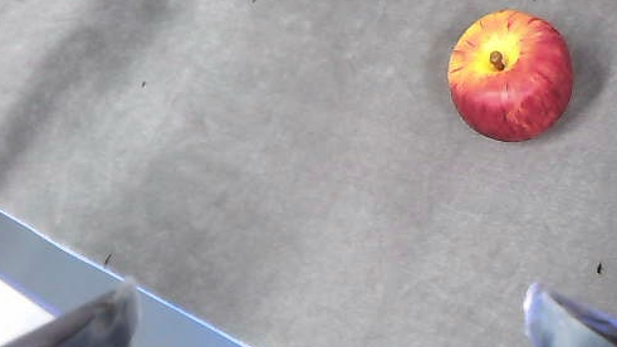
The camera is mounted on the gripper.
Input: Find the true width of the apple at column 510, row 76. [cm]
Output: 6.8cm
Input: The apple at column 510, row 76 — depth, in cm?
Output: 31.2cm
